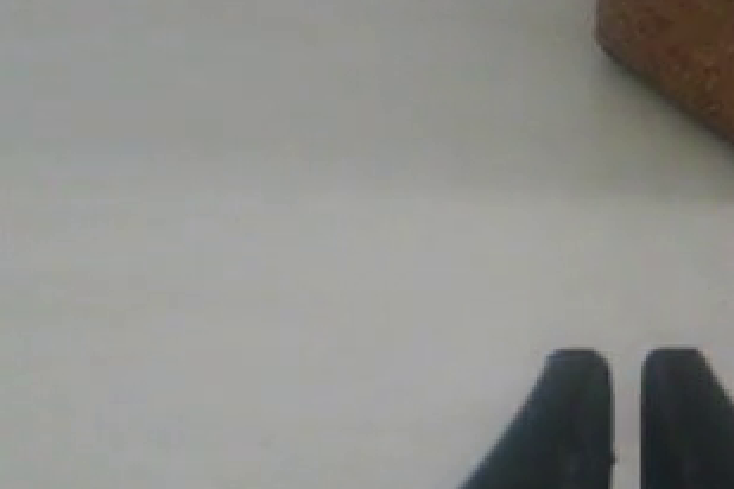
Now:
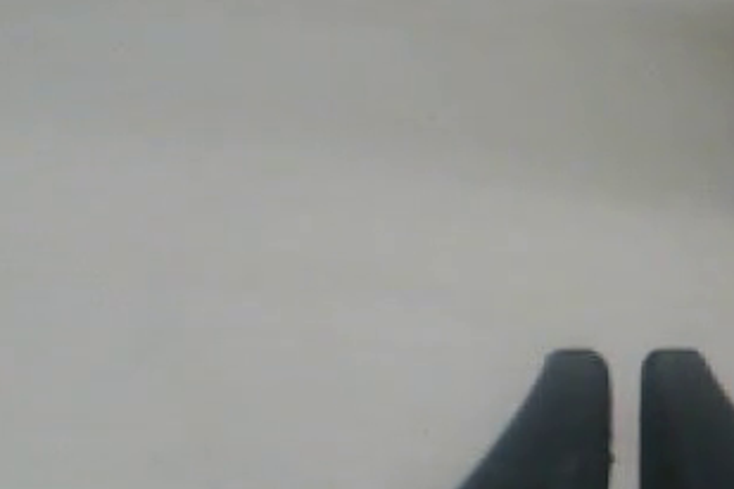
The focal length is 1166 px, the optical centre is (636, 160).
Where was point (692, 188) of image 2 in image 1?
[526, 174]
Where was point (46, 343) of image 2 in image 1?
out of view
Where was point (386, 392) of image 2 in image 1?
[212, 413]
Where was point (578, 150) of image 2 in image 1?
[408, 146]
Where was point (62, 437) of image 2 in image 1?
out of view
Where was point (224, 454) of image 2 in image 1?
out of view
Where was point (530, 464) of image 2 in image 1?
on the gripper
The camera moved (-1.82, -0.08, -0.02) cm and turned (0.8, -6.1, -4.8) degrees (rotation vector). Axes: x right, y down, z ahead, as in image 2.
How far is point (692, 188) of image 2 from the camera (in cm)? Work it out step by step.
In image 1: (526, 174)
Lens distortion: small
With the camera's turn undone = (526, 174) rotated by (-0.8, 6.1, 4.8) degrees = (649, 186)
Shift in x = 649 - 692 = -43 px
Pixels from centre = 649 - 636 = 13 px
Depth = (focal length * move right - pixels from centre * move ahead) / shift = (1166 * (-1.82) - 13 * (-0.02)) / (-43) = (-2122.12 - (-0.26)) / (-43) = -2121.86 / (-43) = 49.3 cm
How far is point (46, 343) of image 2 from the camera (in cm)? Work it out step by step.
In image 1: out of view, so can't triangulate
Estimated depth ~ 38.7 cm
